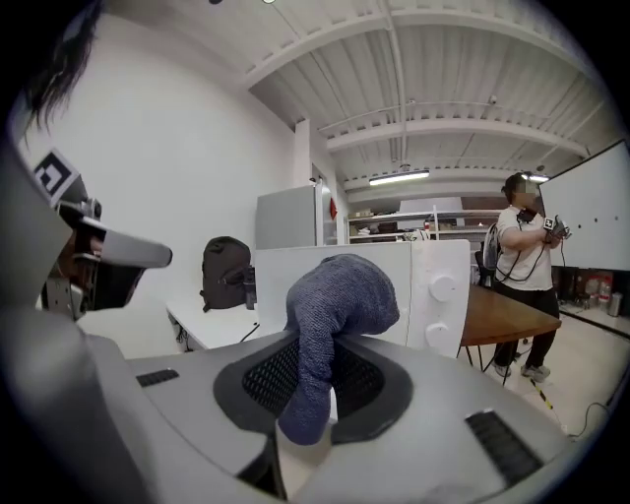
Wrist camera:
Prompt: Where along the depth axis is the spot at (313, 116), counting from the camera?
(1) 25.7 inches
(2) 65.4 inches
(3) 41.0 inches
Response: 2

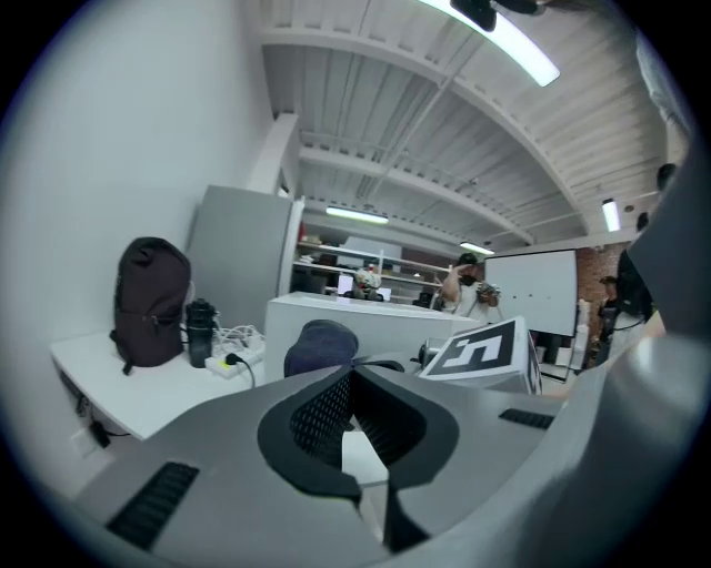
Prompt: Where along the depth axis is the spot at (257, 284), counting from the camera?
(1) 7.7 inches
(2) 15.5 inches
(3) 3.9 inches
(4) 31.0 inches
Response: 4

